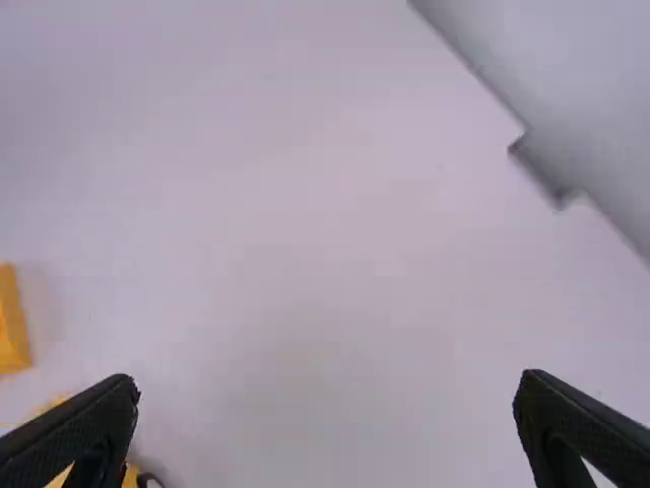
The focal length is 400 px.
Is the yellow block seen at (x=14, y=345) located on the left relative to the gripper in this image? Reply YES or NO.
YES
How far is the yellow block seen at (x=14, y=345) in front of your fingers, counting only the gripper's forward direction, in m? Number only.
0.099
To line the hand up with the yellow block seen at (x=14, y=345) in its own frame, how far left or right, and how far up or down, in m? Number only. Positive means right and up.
-0.170, -0.068
